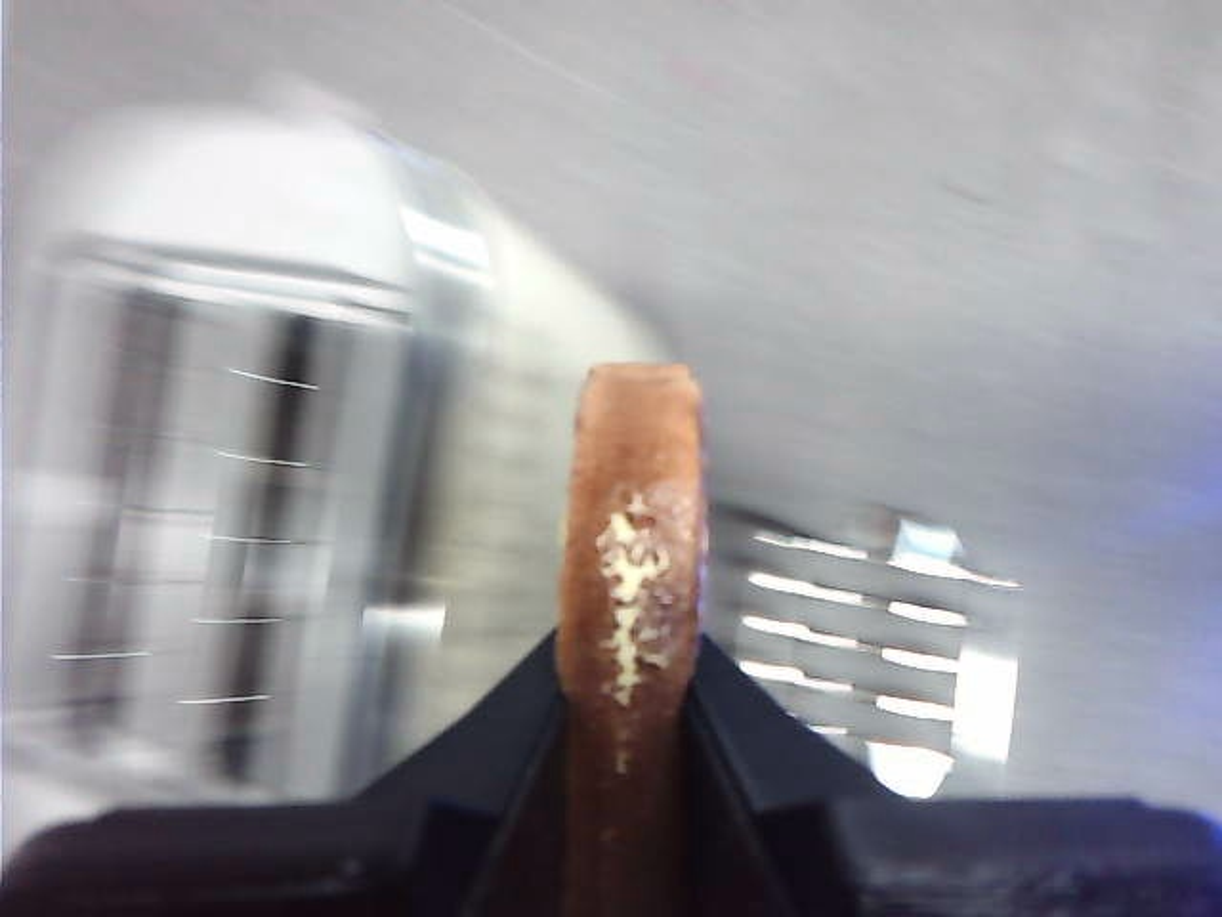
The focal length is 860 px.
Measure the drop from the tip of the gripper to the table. The tips are 251 millimetres up.
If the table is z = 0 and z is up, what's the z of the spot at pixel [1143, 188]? It's 0 millimetres up.
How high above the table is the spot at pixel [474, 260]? It's 166 millimetres up.
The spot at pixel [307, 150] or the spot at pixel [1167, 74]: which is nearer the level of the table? It's the spot at pixel [1167, 74].
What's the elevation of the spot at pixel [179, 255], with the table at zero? It's 179 millimetres up.
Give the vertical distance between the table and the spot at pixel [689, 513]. Its height is 281 millimetres.
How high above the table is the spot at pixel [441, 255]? Its height is 178 millimetres.
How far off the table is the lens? The camera is at 376 millimetres.
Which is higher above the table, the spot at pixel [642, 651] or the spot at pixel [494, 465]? The spot at pixel [642, 651] is higher.
